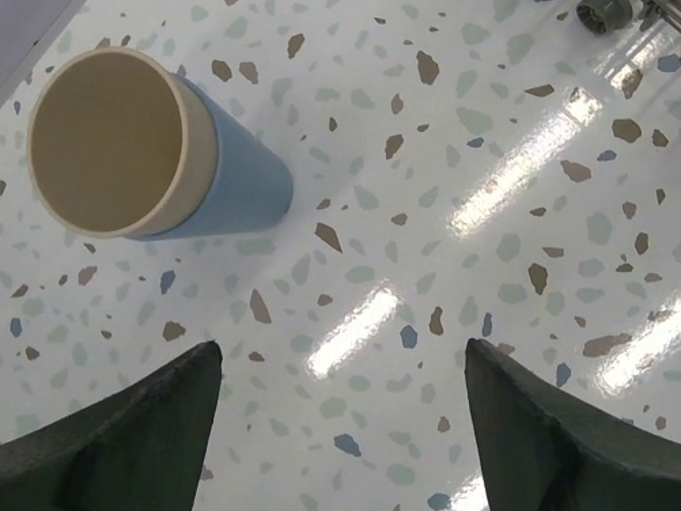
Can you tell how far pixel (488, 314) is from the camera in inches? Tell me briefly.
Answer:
Its depth is about 13.8 in.
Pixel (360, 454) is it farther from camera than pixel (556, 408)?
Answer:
yes
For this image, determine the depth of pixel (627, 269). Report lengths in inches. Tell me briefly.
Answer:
Somewhere near 13.0 in.
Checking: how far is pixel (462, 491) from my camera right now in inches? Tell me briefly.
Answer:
The camera is 13.9 in from pixel (462, 491).
